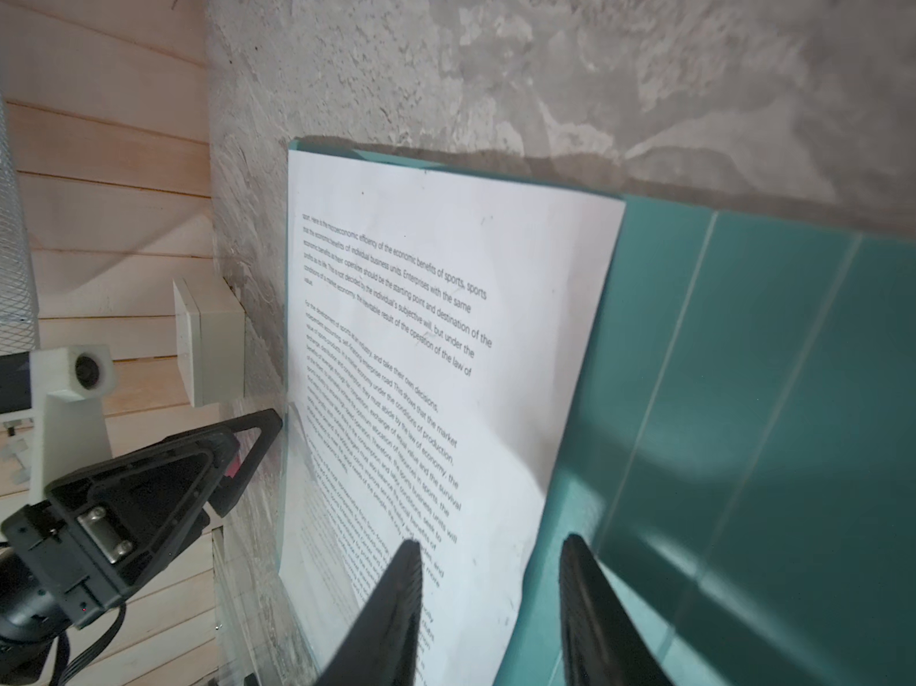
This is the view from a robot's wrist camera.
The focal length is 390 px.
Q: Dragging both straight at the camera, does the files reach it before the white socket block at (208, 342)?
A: yes
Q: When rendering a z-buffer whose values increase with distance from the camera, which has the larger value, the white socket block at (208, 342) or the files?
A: the white socket block
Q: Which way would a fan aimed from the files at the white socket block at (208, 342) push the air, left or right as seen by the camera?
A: left
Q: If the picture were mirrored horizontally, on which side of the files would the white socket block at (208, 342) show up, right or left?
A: right
